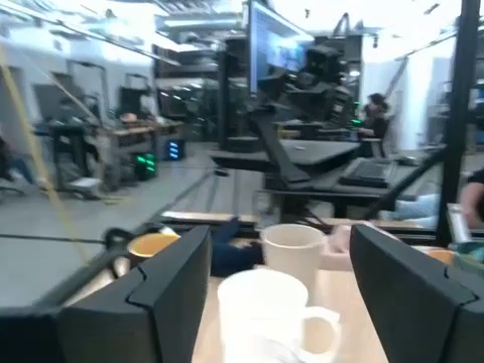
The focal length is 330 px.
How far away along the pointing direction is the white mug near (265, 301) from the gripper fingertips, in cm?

~17.3 cm.

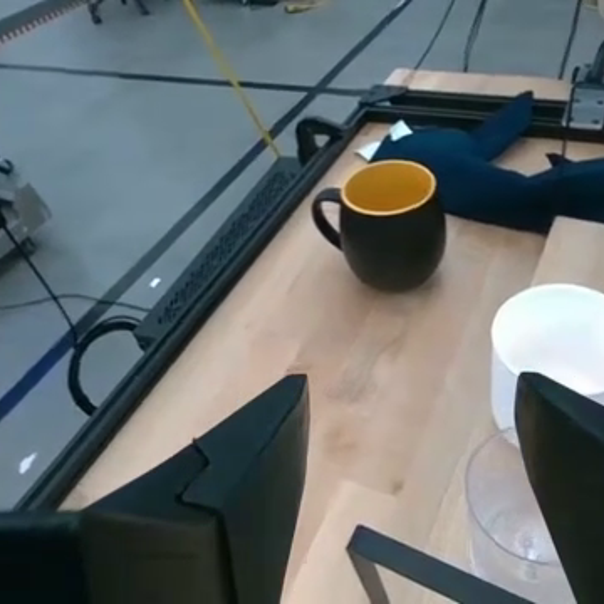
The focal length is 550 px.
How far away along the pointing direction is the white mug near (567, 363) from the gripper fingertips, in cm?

~19.8 cm.

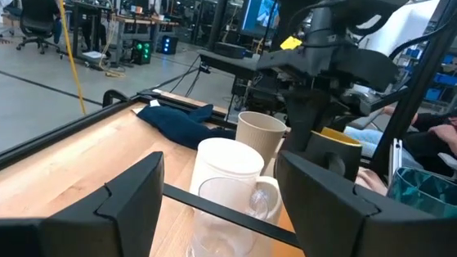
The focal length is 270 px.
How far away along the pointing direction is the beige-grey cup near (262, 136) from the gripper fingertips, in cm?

~27.2 cm.

